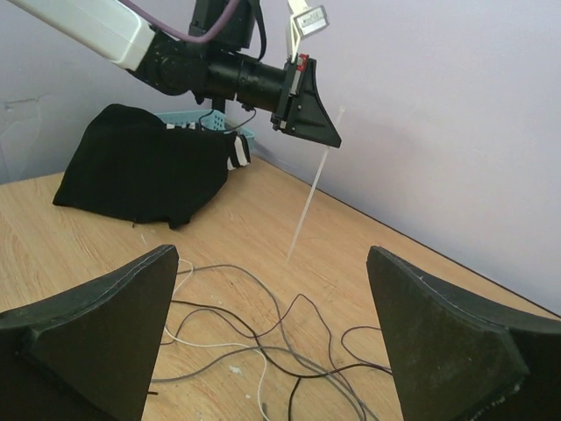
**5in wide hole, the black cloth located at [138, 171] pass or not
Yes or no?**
No

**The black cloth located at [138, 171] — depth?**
0.638m

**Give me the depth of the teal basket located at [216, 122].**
0.966m

